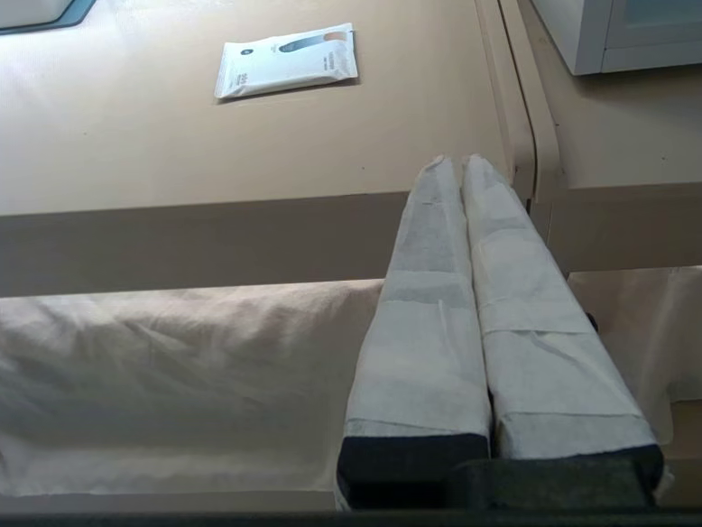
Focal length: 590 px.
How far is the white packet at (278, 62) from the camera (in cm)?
53.0
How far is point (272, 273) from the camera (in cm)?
46.7
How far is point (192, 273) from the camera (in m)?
0.468
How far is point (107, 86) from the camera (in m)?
0.540
